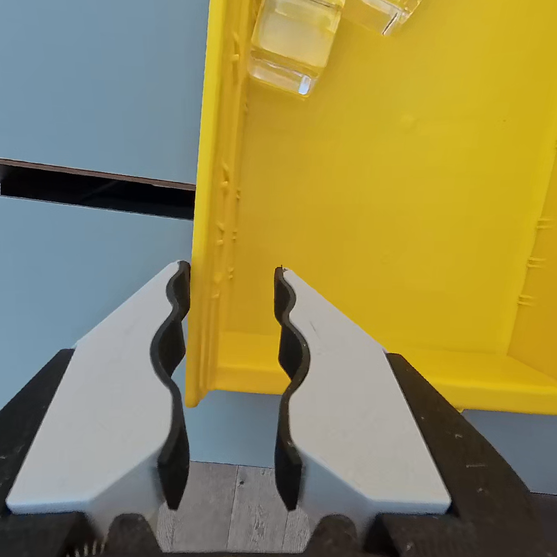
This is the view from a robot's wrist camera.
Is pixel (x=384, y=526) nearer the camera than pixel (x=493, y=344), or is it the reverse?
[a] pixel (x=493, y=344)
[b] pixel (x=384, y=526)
b
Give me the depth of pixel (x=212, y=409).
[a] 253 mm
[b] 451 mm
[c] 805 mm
a
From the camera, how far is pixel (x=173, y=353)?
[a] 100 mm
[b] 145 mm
a
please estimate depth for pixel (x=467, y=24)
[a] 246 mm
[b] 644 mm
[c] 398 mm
a
